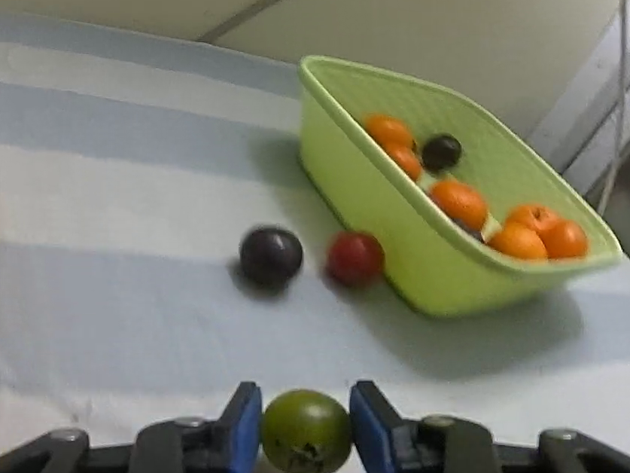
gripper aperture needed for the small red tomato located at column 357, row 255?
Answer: approx. 2.5 cm
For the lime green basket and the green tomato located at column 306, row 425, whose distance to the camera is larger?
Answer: the lime green basket
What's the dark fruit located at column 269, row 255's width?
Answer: approx. 2.6 cm
